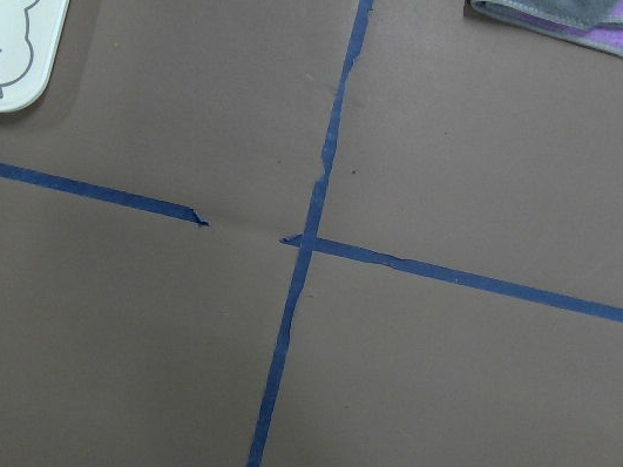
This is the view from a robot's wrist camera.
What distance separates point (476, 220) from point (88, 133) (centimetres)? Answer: My estimate is 29 centimetres.
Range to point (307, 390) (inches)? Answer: 15 inches from the camera.
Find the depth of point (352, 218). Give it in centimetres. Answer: Point (352, 218) sits about 40 centimetres away.
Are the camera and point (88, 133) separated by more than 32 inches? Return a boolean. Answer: false
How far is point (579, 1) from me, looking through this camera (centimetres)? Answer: Roughly 40 centimetres from the viewpoint.
